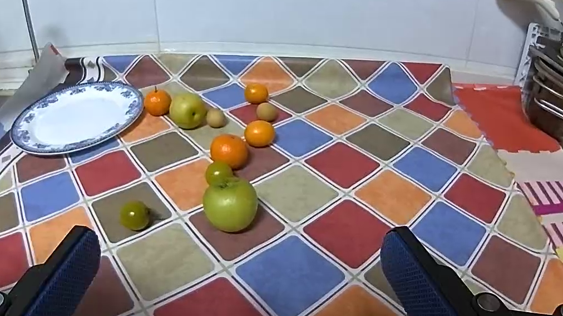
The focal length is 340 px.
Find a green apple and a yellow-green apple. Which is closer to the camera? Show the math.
Green apple: at (230, 204), depth ≈ 29.2 cm
Yellow-green apple: at (188, 110), depth ≈ 44.5 cm
Comparison: 29.2 < 44.5
Closer to the camera: green apple
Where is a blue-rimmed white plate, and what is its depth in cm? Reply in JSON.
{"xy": [78, 116], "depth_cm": 50.0}
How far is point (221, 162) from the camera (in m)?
0.368
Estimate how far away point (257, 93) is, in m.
0.517
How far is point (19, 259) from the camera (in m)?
0.266
